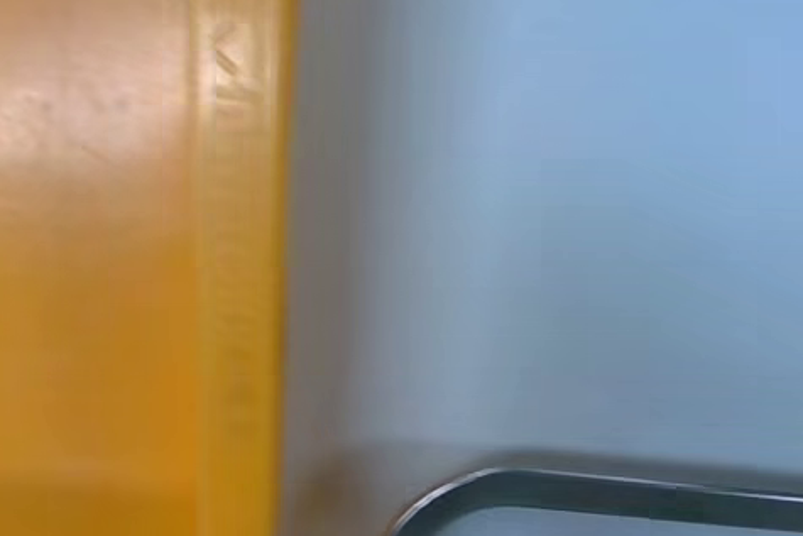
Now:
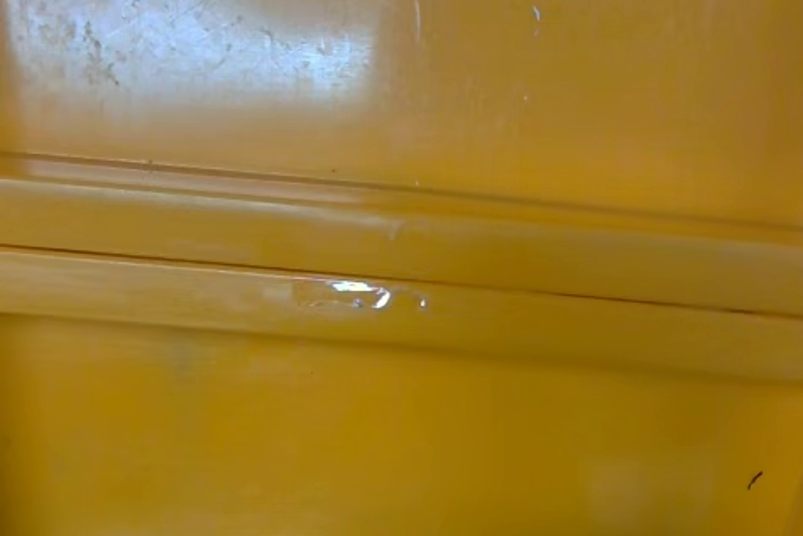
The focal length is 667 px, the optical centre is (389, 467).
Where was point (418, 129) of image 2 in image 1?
out of view
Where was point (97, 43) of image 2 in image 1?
out of view
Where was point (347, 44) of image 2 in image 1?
out of view
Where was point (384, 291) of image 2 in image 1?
out of view
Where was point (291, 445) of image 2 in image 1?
out of view
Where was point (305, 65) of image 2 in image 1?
out of view
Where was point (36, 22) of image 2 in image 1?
out of view
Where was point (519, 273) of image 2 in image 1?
out of view
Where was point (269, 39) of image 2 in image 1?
out of view
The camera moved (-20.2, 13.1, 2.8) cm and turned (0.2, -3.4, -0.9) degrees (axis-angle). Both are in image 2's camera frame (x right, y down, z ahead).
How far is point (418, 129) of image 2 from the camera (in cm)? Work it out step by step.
Match in image 1: out of view, so can't triangulate
Estimated depth ~ 19.9 cm
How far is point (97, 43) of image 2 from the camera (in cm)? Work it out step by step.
Match in image 1: out of view, so can't triangulate
Estimated depth ~ 19.3 cm
